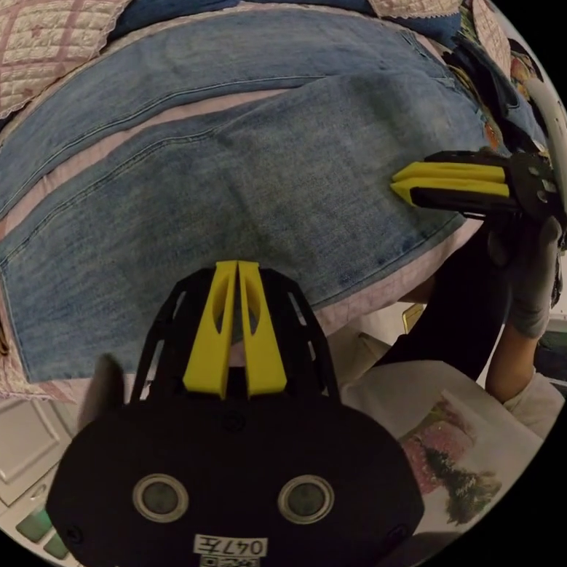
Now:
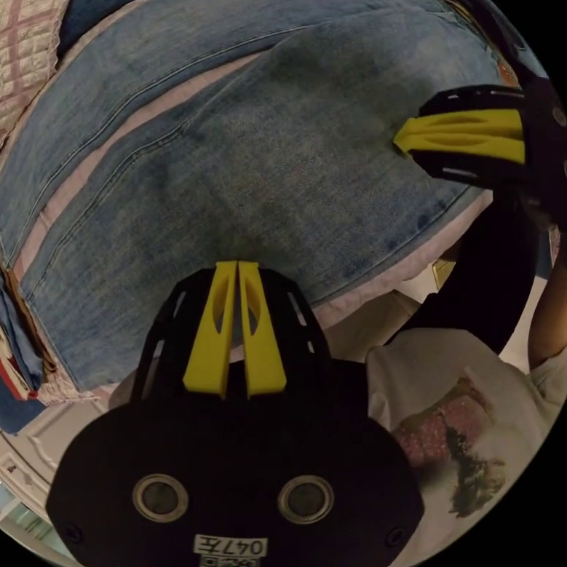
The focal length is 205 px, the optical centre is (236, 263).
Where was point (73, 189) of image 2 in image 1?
[88, 160]
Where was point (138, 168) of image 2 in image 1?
[165, 153]
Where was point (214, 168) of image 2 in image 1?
[236, 169]
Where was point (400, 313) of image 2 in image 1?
[368, 357]
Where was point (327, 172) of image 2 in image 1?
[331, 191]
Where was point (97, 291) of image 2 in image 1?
[83, 265]
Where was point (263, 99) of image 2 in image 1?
[287, 125]
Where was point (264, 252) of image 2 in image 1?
[269, 252]
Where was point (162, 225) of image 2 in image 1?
[175, 209]
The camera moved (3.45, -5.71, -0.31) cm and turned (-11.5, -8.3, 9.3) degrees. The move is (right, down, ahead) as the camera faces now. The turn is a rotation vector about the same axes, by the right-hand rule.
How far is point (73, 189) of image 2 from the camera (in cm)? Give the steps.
Match in image 1: (88, 160)
Lens distortion: too large to triangulate
Depth ≈ 25.1 cm
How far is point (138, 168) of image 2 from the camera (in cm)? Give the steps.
Match in image 1: (165, 153)
Lens distortion: too large to triangulate
Depth ≈ 21.9 cm
